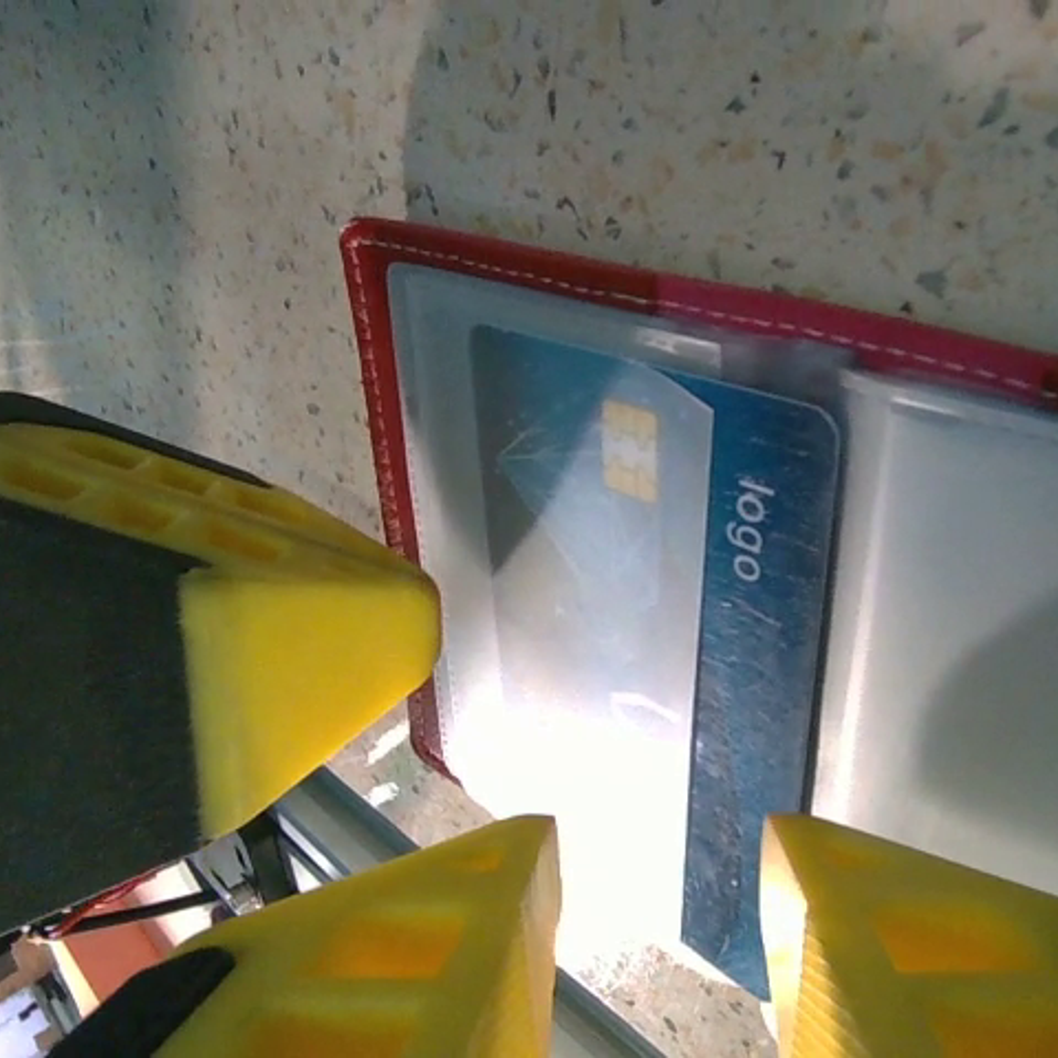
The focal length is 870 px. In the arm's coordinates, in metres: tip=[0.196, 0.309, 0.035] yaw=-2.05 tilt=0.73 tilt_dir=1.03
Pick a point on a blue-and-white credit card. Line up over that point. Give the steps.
Blue-and-white credit card: at (699, 574)
Where the gripper would land: (777, 758)
Offset right in the picture ≈ -0.012 m
Offset up in the picture ≈ 0.023 m
Picture right, in the arm's axes = (cos(yaw), sin(yaw)) = (cos(-2.05), sin(-2.05)) = (-0.461, -0.887)
Picture up, in the arm's axes = (-sin(yaw), cos(yaw)) = (0.887, -0.461)
Move = offset right · picture right + offset up · picture up = -0.012 · (-0.461, -0.887) + 0.023 · (0.887, -0.461) = (0.026, 0.000) m
Goal = tip + move = (0.196, 0.309) + (0.026, 0.000) = (0.222, 0.309) m
Length of the move = √(0.026² + 0.000²) = 0.026 m
Lined up before moving (within 0.02 m)? 0.026 ≥ 0.02, so no
